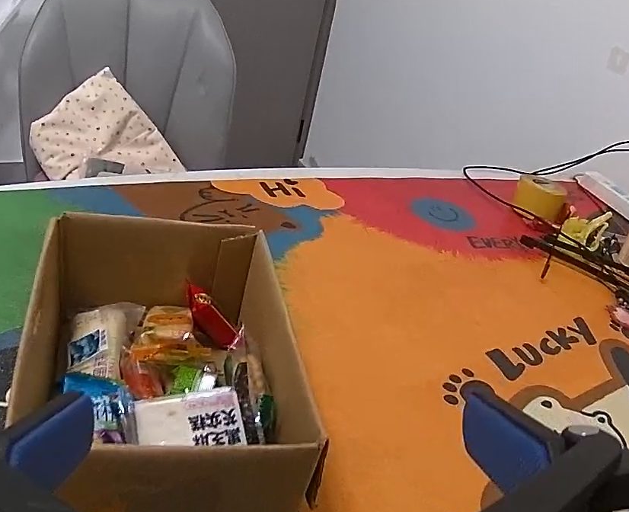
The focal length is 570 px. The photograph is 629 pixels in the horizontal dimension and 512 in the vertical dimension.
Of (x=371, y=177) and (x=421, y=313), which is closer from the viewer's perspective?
(x=421, y=313)

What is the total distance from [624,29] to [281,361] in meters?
1.140

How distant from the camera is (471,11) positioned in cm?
148.0

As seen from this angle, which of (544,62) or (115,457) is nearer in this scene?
(115,457)

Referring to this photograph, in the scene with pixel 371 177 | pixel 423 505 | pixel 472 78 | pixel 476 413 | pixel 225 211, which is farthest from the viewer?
pixel 472 78

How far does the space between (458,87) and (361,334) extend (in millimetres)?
1258

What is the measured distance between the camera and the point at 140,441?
285mm

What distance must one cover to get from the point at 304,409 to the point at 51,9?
1.096m

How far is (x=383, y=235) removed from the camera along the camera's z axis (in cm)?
68.7

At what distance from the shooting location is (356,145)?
2.109 metres

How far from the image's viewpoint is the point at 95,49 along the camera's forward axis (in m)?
1.116

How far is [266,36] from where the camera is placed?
2.155 meters

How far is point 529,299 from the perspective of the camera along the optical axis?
0.631m

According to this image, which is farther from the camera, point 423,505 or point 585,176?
point 585,176

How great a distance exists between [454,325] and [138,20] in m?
0.993

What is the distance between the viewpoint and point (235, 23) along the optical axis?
206.7cm

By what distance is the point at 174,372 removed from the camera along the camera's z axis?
34.6cm

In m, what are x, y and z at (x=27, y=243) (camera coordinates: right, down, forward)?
(-0.288, -0.013, 0.519)

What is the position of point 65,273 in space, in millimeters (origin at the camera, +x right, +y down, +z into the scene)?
(-190, 14, 404)

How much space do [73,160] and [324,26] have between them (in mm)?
1482

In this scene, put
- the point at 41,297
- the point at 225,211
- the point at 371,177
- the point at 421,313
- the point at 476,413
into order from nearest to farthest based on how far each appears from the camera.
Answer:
the point at 476,413 < the point at 41,297 < the point at 421,313 < the point at 225,211 < the point at 371,177

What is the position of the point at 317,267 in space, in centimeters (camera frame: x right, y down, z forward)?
(0.3, 1.2, 59.7)

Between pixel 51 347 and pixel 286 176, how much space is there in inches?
18.55
